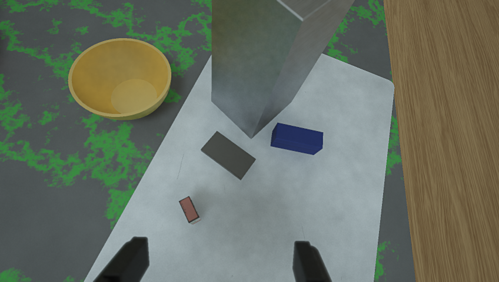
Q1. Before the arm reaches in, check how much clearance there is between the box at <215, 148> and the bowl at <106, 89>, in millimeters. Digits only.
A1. 67

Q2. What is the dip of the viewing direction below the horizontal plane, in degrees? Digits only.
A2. 67

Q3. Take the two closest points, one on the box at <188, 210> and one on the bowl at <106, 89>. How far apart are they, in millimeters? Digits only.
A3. 100

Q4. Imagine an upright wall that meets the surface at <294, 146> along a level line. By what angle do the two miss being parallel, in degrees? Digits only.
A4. 0

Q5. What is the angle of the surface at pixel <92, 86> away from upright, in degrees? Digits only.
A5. 27

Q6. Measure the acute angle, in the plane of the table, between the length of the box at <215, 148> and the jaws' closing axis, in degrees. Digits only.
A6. 34

